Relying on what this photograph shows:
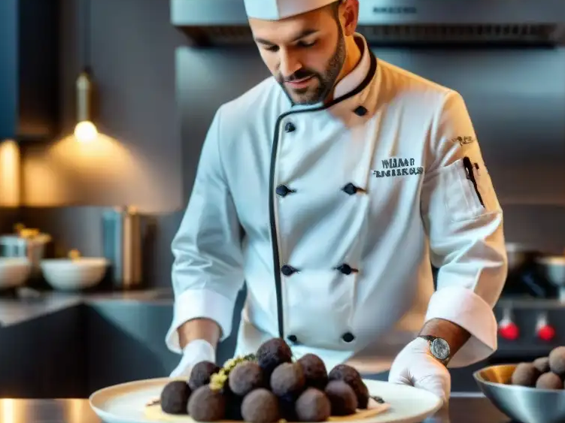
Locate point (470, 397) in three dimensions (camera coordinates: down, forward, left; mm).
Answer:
(312, 1736, -316)

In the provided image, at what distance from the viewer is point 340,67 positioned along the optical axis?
1.98 metres

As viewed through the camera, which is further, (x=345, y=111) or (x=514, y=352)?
(x=514, y=352)

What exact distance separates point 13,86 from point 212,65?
817mm

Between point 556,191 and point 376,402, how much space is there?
3047mm

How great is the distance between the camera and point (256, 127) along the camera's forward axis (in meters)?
2.25

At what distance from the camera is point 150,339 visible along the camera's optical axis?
12.6ft

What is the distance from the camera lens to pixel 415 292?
2.18m

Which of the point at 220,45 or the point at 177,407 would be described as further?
the point at 220,45

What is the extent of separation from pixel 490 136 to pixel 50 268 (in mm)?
1873

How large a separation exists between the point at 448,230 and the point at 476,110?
2321mm

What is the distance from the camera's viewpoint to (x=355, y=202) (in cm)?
213

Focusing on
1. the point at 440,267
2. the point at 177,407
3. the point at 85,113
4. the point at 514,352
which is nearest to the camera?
the point at 177,407

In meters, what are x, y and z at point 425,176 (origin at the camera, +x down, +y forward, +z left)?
(-0.07, 2.13, -0.29)

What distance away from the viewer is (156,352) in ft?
12.6

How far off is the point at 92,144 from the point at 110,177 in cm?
16

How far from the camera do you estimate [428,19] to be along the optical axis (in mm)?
3751

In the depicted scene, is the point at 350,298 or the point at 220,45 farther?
the point at 220,45

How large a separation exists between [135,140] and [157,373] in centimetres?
112

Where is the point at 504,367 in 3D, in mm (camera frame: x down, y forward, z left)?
(242, 1598, -343)

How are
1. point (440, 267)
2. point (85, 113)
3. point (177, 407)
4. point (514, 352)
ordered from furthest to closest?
point (85, 113) → point (514, 352) → point (440, 267) → point (177, 407)

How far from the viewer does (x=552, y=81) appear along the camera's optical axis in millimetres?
4257

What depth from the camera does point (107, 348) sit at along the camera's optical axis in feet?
12.7
